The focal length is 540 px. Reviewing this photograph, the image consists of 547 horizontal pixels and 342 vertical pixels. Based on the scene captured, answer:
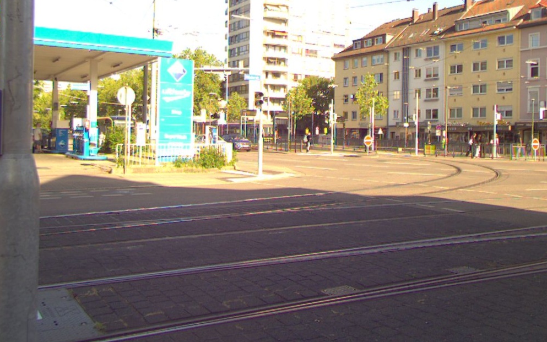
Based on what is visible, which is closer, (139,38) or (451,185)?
(451,185)

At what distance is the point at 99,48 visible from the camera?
23.4 metres

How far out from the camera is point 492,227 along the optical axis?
26.9 feet

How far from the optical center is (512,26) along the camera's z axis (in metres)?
64.4

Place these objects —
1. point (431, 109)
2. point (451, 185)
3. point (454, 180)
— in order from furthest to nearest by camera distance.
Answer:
point (431, 109), point (454, 180), point (451, 185)

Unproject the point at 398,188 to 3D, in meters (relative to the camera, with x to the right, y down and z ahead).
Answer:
(3.03, 0.38, 13.40)

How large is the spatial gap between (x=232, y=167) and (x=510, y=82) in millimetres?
54558

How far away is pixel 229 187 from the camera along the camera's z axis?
13.5m

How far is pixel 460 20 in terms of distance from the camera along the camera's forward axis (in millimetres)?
70832

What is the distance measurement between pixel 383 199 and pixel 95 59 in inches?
720

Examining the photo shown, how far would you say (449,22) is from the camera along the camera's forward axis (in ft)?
241

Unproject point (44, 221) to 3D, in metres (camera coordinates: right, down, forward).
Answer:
(-3.34, 0.71, 7.84)

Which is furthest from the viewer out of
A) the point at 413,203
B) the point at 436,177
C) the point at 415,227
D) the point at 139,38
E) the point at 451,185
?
the point at 139,38

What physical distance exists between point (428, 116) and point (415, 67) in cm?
727

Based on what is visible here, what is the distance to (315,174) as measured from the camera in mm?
18275

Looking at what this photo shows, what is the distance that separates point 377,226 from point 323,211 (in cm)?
150

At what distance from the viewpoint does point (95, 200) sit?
34.1 feet

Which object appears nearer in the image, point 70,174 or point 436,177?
point 70,174

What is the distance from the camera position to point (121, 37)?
22505 millimetres

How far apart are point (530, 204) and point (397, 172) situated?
8449mm

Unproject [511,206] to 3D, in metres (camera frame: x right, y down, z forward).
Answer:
(4.50, 0.63, 10.58)

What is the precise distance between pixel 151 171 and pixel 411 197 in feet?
30.1

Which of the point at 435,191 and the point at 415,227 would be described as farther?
the point at 435,191
